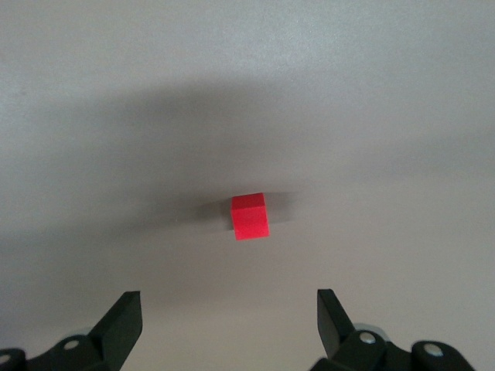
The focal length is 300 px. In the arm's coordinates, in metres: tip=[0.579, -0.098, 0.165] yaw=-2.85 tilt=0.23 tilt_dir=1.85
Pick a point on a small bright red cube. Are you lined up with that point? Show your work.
Small bright red cube: at (248, 209)
Going straight down, the gripper lands at: (237, 187)
Error right in the image ≈ 0.011 m
Error up in the image ≈ -0.011 m
Image right, in the arm's axes = (cos(yaw), sin(yaw)) = (cos(-2.85), sin(-2.85)) = (-0.958, -0.287)
Image up, in the arm's axes = (-sin(yaw), cos(yaw)) = (0.287, -0.958)
Move = error right × image right + error up × image up = 0.011 × (-0.958, -0.287) + (-0.011) × (0.287, -0.958) = (-0.014, 0.007) m
Goal = tip + move = (0.579, -0.098) + (-0.014, 0.007) = (0.565, -0.091) m
Length of the move = √((-0.014)² + 0.007²) = 0.016 m
Lined up (within 0.02 m)? 0.016 < 0.02, so yes
